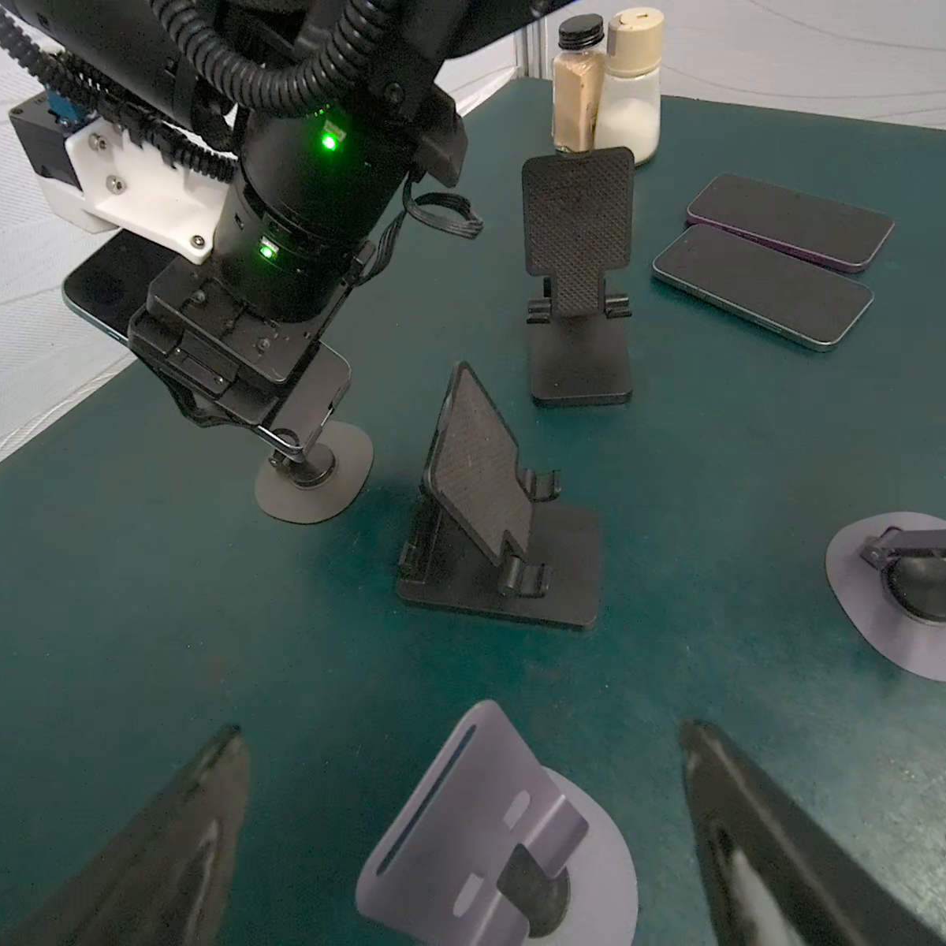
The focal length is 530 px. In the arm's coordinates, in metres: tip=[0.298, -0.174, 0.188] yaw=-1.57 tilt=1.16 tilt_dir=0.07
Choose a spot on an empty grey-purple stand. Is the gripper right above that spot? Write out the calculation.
Empty grey-purple stand: pixel (493, 837)
Where the gripper would land: (512, 832)
Gap right in the image ≈ -0.006 m
Gap up in the image ≈ -0.002 m
Image right, in the arm's axes = (cos(yaw), sin(yaw)) = (cos(-1.57), sin(-1.57)) = (0.001, -1.000)
Image up, in the arm's axes = (-sin(yaw), cos(yaw)) = (1.000, 0.001)
Move = gap right × image right + gap up × image up = -0.006 × (0.001, -1.000) + (-0.002) × (1.000, 0.001) = (-0.002, 0.006) m
New position = tip + move = (0.298, -0.174) + (-0.002, 0.006) = (0.296, -0.168) m
Length of the move = √((-0.002)² + 0.006²) = 0.006 m
Lined up (within 0.02 m)? 0.006 < 0.02, so yes
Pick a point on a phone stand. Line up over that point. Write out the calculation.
Phone stand: pixel (320, 482)
Where the gripper would land: (512, 832)
Gap right in the image ≈ -0.125 m
Gap up in the image ≈ 0.199 m
Image right, in the arm's axes = (cos(yaw), sin(yaw)) = (cos(-1.57), sin(-1.57)) = (0.001, -1.000)
Image up, in the arm's axes = (-sin(yaw), cos(yaw)) = (1.000, 0.001)
Move = gap right × image right + gap up × image up = -0.125 × (0.001, -1.000) + 0.199 × (1.000, 0.001) = (0.199, 0.125) m
New position = tip + move = (0.298, -0.174) + (0.199, 0.125) = (0.497, -0.049) m
Length of the move = √(0.199² + 0.125²) = 0.235 m
Lined up before moving (within 0.02 m)? 0.235 ≥ 0.02, so no
